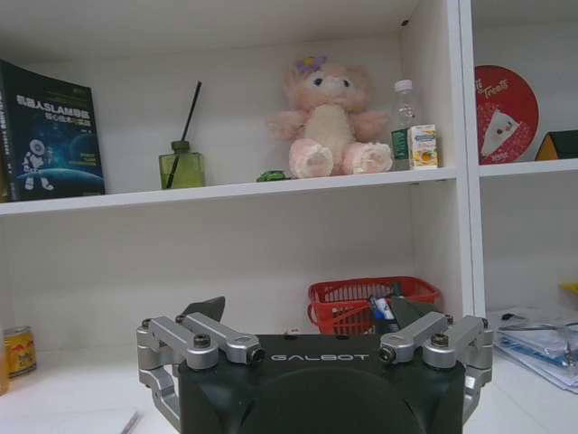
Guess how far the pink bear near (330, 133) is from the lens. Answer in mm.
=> ~689 mm.
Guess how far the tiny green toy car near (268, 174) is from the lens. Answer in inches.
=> ~25.1 in.
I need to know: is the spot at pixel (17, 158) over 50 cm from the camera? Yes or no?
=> Yes.
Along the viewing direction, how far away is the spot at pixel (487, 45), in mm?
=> ~795 mm.
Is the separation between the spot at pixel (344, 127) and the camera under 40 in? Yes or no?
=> Yes.
